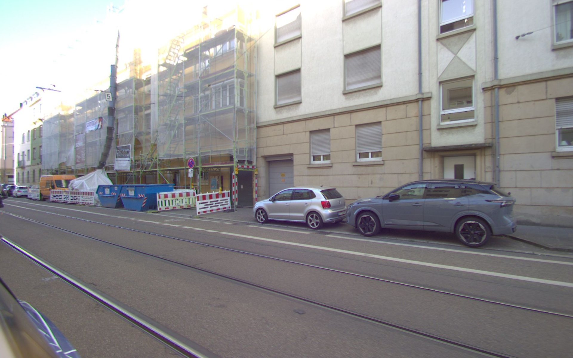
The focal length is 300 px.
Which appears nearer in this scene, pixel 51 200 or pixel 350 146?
pixel 350 146

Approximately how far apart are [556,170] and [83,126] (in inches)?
1372

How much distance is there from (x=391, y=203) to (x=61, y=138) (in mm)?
38941

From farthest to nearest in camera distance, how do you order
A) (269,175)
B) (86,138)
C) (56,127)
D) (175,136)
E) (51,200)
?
(56,127) → (86,138) → (51,200) → (175,136) → (269,175)

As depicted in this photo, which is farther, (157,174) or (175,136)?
(157,174)

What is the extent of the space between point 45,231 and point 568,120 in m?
16.8

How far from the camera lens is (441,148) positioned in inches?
425

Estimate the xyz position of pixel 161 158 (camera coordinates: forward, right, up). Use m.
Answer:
(20.15, -8.19, 1.29)

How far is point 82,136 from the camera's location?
2960cm

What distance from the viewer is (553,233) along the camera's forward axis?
313 inches

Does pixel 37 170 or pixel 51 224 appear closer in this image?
pixel 51 224

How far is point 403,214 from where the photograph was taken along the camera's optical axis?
8165 millimetres

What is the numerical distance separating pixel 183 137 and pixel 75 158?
1697cm

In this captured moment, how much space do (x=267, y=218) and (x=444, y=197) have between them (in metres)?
6.24

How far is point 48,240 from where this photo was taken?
317 inches

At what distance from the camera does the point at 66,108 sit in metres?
34.3

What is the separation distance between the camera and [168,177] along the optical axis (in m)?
23.2

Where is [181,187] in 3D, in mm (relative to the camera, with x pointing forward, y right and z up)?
(21935, -7394, -653)

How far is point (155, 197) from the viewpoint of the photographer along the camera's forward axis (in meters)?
17.3

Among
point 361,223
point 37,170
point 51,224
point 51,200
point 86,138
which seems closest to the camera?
point 361,223

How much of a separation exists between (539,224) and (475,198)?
409 centimetres

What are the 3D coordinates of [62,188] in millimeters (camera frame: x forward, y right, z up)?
(26563, -19561, -897)

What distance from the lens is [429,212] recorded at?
7.76m
